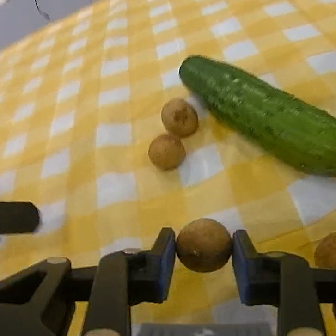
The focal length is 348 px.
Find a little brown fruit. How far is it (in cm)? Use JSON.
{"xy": [204, 244], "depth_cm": 12.2}
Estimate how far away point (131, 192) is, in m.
0.232
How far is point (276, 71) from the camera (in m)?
0.270
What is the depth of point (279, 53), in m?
0.284
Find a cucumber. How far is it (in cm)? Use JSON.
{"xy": [270, 118], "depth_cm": 19.5}
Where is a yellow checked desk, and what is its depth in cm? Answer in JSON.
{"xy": [127, 104], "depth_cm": 30.0}
